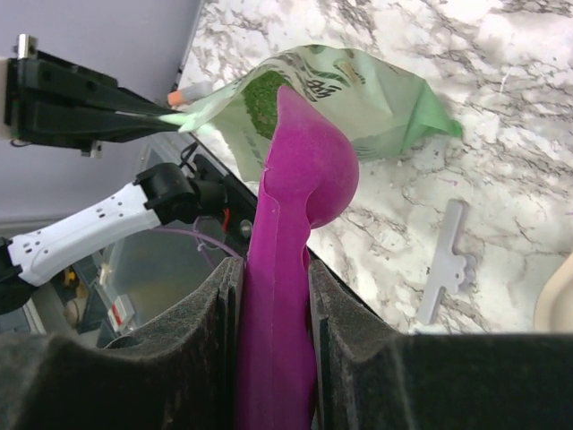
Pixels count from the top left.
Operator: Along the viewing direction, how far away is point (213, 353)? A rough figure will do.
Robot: 3 in
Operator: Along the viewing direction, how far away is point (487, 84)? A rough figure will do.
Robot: 16 in
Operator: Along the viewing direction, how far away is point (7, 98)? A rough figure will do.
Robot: 11 in
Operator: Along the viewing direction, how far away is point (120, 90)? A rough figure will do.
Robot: 14 in
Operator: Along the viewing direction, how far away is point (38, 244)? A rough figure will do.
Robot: 21 in
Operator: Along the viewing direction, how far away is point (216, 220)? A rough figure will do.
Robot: 28 in
